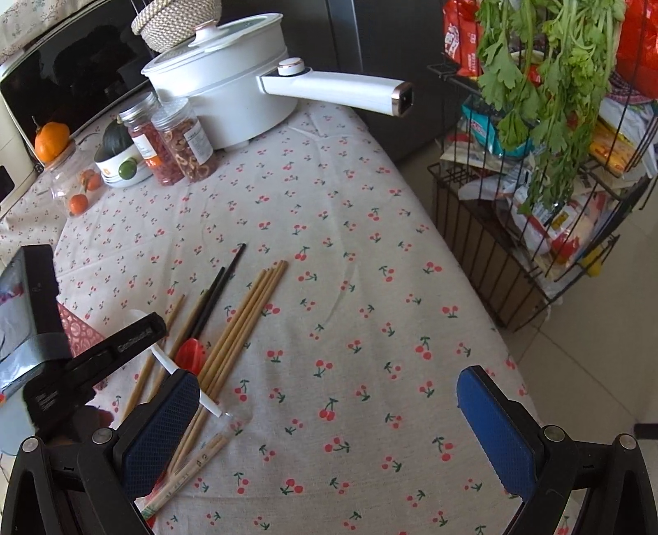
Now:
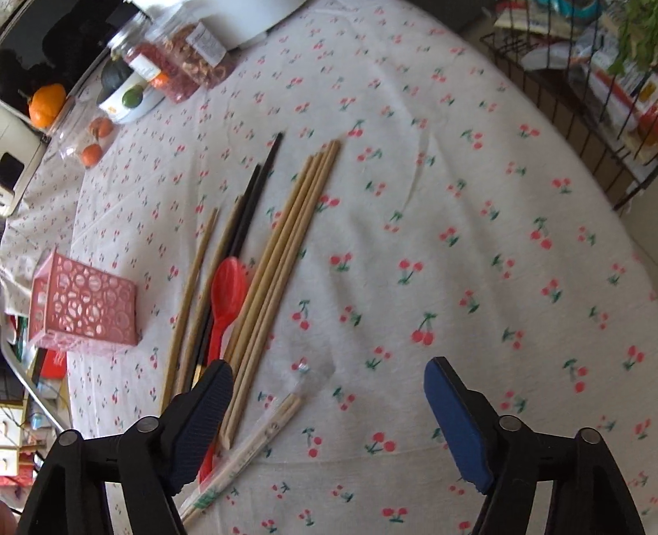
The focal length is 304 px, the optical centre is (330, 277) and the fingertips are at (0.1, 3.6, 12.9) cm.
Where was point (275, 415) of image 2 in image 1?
[206, 449]
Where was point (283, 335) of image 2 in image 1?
[226, 403]
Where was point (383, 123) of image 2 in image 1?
[323, 252]
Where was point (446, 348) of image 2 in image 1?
[342, 423]
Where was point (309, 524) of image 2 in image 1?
out of view
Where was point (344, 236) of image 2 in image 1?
[280, 337]
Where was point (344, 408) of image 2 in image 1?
[266, 459]
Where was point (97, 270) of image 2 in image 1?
[78, 319]
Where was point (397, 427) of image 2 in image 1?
[304, 476]
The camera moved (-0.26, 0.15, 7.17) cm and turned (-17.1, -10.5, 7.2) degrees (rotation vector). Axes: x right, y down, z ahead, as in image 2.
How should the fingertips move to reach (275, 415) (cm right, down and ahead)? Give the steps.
Same point in image 1: (206, 449)
Lens distortion: too large to triangulate
Depth ≈ 17.5 cm
Right of the camera ≈ -3.4 cm
Down from the camera ≈ 8.7 cm
Offset = (right, down, depth) - fingertips = (-3.4, 8.7, 17.5) - (0.1, 3.6, 12.9) = (-3.5, 5.1, 4.6) cm
Between the fingers? no
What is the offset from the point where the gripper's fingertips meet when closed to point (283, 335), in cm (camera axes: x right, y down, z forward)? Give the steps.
Same point in image 1: (226, 403)
Lens distortion: too large to triangulate
Depth ≈ 18.8 cm
Right of the camera = (x - centre x) · depth / focal length = (283 - 330) · 18.8 / 304 = -2.9 cm
Down from the camera = (y - centre y) · depth / focal length = (335 - 277) · 18.8 / 304 = 3.6 cm
Offset = (right, down, depth) - fingertips = (-2.9, 3.6, 18.8) - (0.1, 3.6, 12.9) = (-3.0, 0.0, 5.9) cm
Between the fingers? no
